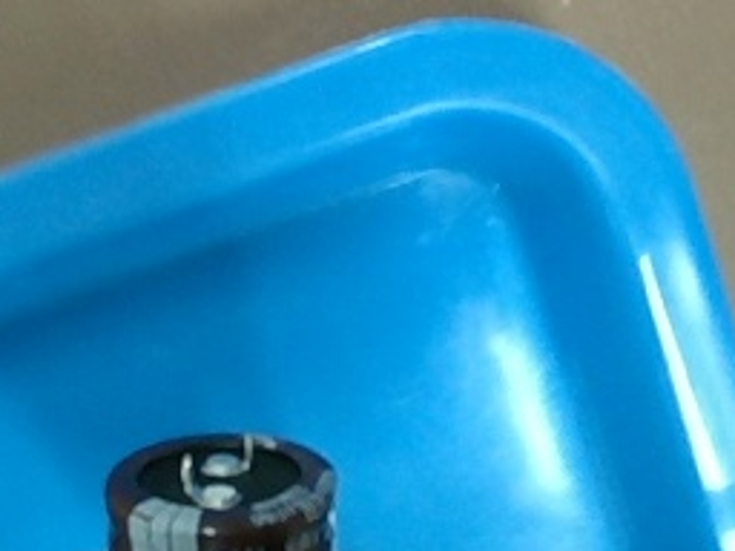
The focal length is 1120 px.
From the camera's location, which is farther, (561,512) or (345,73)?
(561,512)

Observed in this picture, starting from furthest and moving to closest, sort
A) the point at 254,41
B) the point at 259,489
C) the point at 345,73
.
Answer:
1. the point at 254,41
2. the point at 345,73
3. the point at 259,489

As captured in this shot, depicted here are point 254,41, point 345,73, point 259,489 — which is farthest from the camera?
point 254,41

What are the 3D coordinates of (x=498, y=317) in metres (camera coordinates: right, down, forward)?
(0.023, 0.007, 0.201)

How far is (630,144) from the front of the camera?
164 mm

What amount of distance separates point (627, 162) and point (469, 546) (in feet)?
0.269

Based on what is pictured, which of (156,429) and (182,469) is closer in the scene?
(182,469)

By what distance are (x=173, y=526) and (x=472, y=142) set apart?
80mm

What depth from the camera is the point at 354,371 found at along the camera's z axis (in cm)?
20.1

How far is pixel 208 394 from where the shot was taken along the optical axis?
0.200m

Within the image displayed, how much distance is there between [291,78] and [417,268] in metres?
0.050

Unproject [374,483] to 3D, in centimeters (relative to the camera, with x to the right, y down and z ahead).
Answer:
(0.1, 3.8, 20.5)

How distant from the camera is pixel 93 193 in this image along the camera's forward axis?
16.3 centimetres

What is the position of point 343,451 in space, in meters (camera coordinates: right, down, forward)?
(-0.005, 0.032, 0.204)

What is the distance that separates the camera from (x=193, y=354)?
198 mm

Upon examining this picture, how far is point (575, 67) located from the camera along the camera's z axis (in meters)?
0.162

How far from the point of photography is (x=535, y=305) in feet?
0.656

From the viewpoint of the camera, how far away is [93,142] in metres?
0.161

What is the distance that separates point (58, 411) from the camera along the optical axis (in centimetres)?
19.9

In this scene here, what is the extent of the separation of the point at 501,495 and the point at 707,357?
54 mm

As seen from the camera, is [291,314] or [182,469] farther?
[291,314]

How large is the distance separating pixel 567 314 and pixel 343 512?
55 mm

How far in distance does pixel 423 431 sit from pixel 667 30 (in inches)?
3.26
